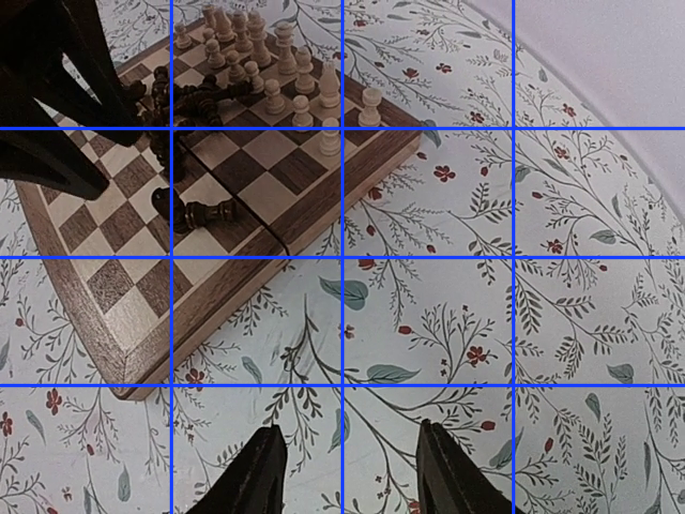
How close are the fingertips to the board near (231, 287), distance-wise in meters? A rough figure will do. 0.14 m
